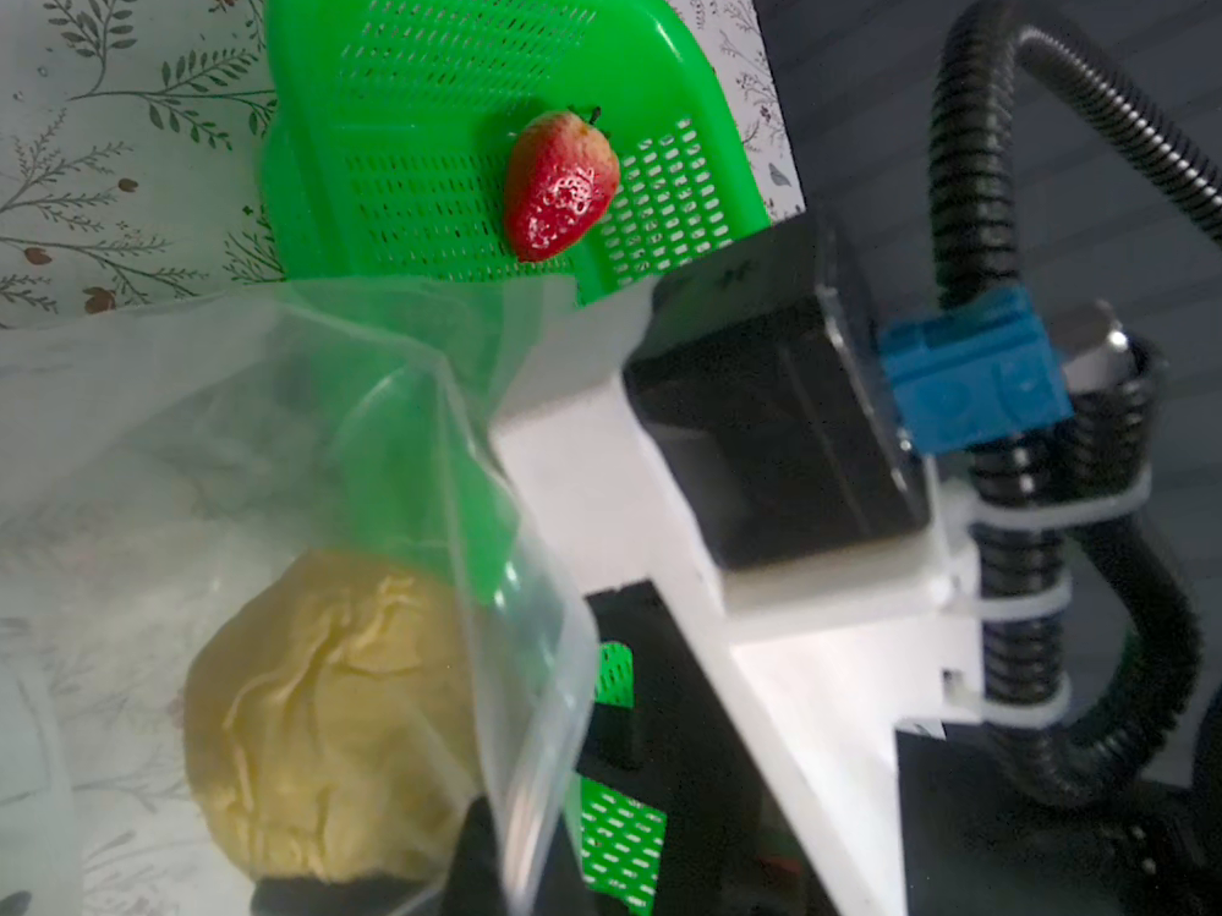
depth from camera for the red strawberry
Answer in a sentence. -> It's about 41.7 centimeters away.
